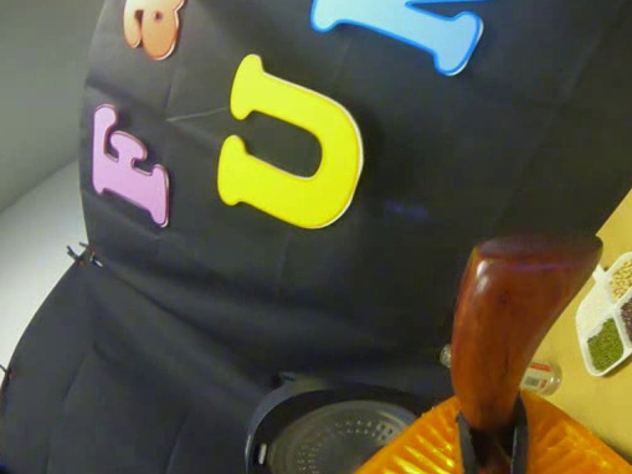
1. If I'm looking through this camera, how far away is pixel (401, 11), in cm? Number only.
53.9
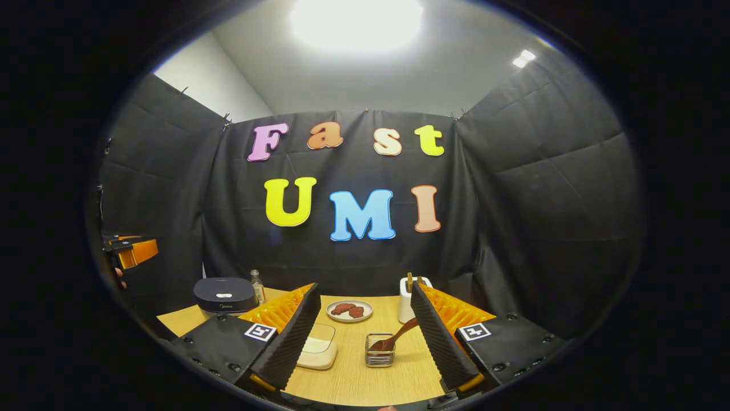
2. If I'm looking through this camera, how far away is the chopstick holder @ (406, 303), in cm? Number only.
55.1
